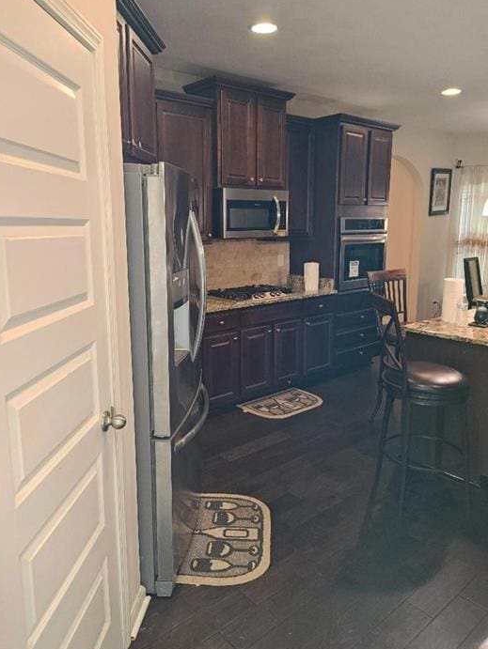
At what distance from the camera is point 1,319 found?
0.94 metres

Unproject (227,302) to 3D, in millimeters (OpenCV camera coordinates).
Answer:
(-135, -175, 3808)

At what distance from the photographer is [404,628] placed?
1.87 meters

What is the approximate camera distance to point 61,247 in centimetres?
118

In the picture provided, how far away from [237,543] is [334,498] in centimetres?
68

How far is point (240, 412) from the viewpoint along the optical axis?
3.93m

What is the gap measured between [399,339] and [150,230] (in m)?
1.44

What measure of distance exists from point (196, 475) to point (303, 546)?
2.04ft

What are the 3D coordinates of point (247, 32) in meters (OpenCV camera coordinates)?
(0.02, -1.87, 2.99)

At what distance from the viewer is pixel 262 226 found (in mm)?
4115

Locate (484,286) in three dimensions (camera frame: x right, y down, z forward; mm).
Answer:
(3559, -559, 7008)

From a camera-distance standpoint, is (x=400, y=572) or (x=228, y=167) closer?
(x=400, y=572)

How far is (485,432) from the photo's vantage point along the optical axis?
2710mm

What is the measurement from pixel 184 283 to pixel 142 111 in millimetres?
1042

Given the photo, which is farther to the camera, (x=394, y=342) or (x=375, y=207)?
(x=375, y=207)

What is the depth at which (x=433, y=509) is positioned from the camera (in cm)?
263

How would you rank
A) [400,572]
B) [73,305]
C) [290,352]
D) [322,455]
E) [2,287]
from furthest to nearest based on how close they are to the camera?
[290,352]
[322,455]
[400,572]
[73,305]
[2,287]

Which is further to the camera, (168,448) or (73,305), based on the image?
(168,448)

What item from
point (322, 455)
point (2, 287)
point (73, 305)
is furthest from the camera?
point (322, 455)

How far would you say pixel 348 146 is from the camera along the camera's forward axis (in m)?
4.44

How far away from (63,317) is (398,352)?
220 centimetres

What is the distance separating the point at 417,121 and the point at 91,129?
222 inches

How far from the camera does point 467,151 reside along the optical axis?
6844mm
